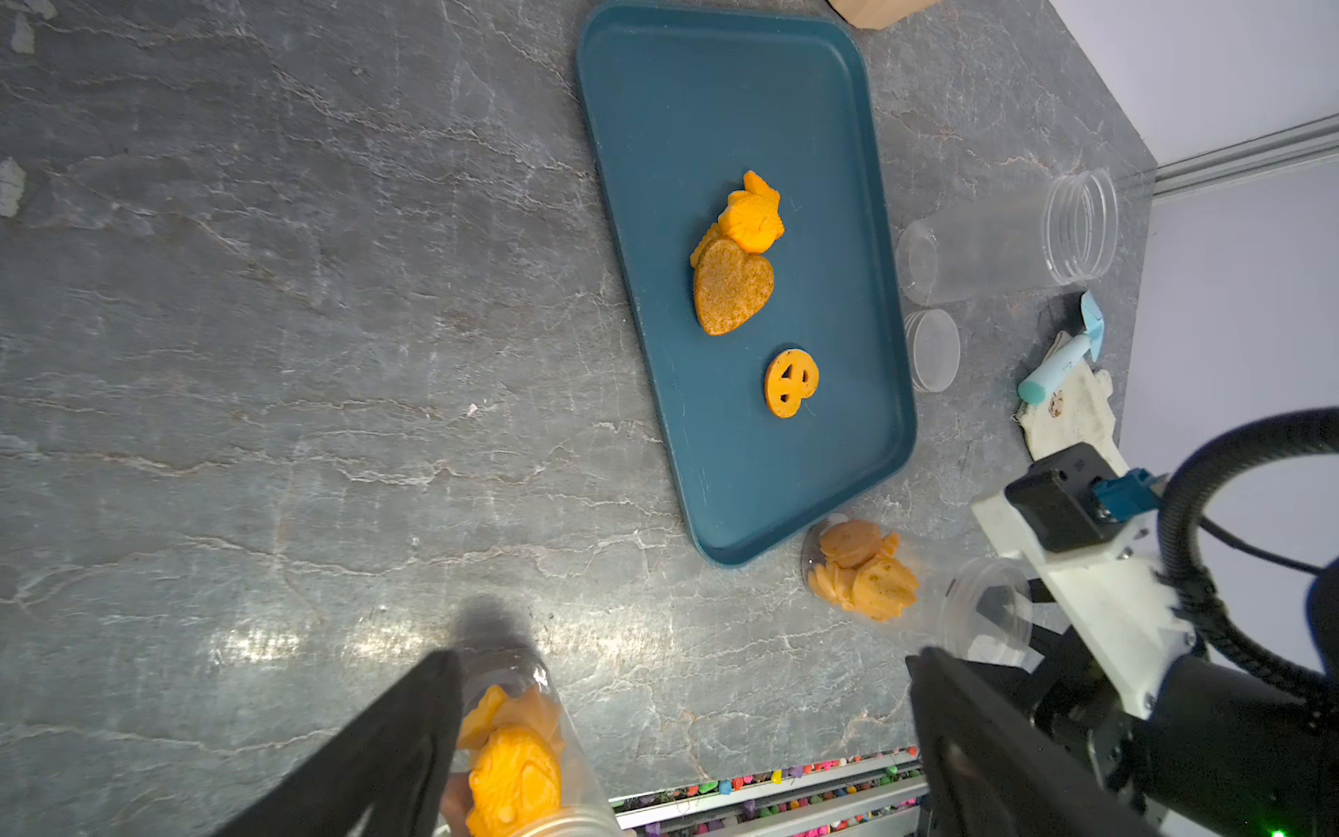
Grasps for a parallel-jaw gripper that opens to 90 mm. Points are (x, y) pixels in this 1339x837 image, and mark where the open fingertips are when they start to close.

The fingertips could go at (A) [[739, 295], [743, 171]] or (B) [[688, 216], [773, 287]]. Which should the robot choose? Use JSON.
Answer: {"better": "B", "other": "finger_hits_object"}

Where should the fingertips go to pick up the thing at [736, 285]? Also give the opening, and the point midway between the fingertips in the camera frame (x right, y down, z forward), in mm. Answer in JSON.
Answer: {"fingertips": [[698, 198], [755, 331]], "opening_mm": 82, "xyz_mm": [32, -83, 286]}

